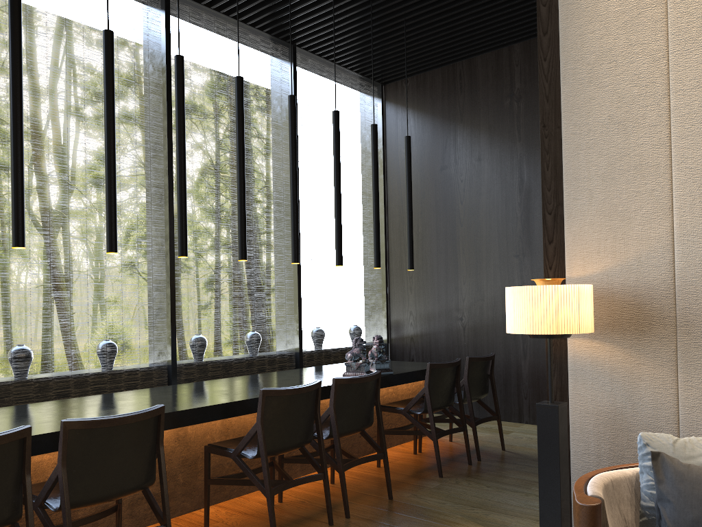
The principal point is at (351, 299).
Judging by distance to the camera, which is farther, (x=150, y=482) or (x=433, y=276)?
(x=433, y=276)

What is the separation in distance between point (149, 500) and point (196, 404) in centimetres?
78

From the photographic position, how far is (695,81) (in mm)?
2584

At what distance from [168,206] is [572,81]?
11.0 ft

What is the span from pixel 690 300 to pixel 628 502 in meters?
0.91

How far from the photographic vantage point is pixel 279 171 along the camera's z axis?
20.9ft

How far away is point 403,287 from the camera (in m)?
7.23

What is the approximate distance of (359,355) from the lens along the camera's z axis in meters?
4.69

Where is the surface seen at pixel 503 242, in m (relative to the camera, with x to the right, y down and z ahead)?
(1.61, -0.60, 6.40)

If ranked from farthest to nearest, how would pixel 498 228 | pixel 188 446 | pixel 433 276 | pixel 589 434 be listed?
pixel 433 276
pixel 498 228
pixel 188 446
pixel 589 434

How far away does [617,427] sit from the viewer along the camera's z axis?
280 cm

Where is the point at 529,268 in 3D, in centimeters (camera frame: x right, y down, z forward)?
(183, -32, 622)

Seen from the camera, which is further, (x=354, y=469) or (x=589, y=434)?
(x=354, y=469)

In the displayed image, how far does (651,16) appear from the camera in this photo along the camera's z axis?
2693 millimetres

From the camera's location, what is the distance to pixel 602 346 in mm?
2837

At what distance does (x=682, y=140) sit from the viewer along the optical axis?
2.62m

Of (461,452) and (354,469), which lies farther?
(461,452)

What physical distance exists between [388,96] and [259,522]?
5449 mm

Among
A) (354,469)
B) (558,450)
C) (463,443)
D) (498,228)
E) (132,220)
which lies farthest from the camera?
(132,220)

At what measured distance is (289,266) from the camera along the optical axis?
6.27 m

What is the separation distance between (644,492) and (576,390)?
2.36 feet

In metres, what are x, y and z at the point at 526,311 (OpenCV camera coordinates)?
(0.75, 0.05, 2.60)

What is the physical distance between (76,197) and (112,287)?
2808 mm
